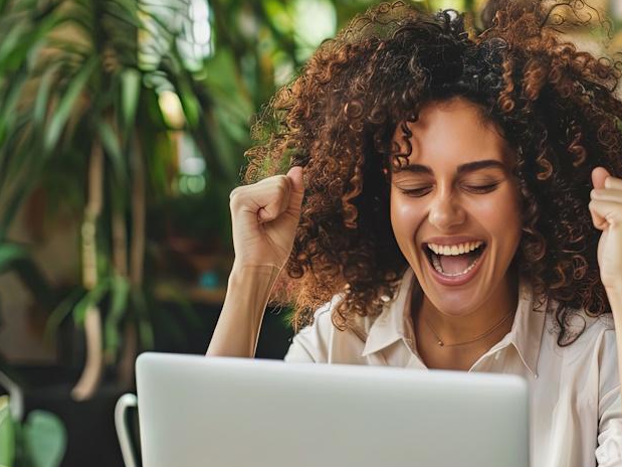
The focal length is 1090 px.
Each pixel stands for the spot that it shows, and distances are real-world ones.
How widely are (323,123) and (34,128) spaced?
119 cm

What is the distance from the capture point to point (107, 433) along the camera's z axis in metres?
3.01

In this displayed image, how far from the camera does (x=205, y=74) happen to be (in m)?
2.93

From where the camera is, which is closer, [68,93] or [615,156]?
[615,156]

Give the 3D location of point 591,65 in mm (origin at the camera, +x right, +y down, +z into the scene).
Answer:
(397, -238, 1517)

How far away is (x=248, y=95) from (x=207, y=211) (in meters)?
1.62

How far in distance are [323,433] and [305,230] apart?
2.48 feet

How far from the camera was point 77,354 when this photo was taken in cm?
393

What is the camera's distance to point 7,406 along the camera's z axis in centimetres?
244

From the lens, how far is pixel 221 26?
2.60 m

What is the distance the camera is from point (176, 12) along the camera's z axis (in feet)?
8.89

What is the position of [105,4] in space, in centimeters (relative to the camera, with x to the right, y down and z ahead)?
(-48, -54, 262)

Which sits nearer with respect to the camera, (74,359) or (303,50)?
(303,50)

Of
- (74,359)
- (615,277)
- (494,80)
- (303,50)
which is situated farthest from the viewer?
(74,359)

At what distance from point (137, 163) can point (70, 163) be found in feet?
0.61

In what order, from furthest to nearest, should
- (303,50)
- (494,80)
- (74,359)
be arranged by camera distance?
(74,359)
(303,50)
(494,80)

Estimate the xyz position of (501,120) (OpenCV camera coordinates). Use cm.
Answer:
(25, -15, 141)

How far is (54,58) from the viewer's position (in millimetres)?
2673

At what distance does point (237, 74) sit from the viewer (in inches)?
111

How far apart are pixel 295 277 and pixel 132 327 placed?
51.2 inches

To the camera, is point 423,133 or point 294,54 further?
point 294,54

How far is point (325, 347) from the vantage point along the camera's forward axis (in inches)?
62.4

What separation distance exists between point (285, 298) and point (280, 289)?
2cm
